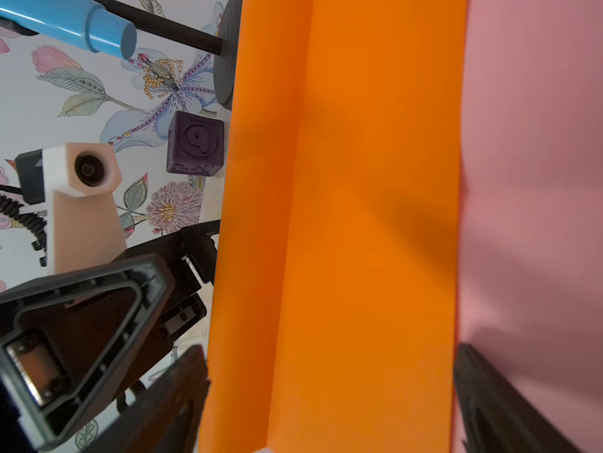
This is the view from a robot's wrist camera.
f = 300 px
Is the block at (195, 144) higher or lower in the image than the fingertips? higher
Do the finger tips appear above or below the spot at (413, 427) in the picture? above
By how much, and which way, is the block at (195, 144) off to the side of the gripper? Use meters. 0.157 meters left
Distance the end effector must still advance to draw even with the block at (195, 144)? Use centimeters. about 26.7 centimeters
